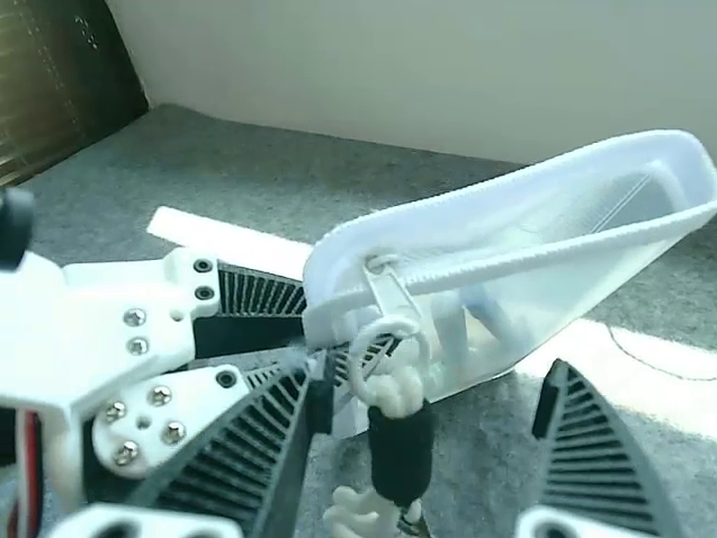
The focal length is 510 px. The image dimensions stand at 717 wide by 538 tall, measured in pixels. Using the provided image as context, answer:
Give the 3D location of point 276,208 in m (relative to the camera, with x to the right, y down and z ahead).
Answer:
(-0.083, -0.061, 0.514)

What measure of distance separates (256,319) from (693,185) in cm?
15.2

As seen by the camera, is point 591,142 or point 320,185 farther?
point 320,185

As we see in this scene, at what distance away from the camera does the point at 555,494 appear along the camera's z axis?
0.08 metres

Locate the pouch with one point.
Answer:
(539, 285)

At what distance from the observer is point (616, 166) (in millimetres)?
169

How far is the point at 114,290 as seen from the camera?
149 millimetres

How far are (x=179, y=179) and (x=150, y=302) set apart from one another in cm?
47.1

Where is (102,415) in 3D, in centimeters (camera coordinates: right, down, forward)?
(-6.2, 3.6, 12.6)

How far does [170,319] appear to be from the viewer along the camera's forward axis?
0.499ft

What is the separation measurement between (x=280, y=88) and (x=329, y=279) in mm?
518

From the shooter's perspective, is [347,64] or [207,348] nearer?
[207,348]

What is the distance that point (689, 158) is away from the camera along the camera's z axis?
0.17 metres

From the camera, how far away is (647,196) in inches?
6.95

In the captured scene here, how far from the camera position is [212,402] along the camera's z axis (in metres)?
0.14

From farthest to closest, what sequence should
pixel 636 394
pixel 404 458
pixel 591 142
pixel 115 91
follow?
pixel 115 91 > pixel 591 142 > pixel 636 394 > pixel 404 458

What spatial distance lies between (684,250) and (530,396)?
18.7 cm

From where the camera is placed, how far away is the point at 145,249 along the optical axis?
0.49m
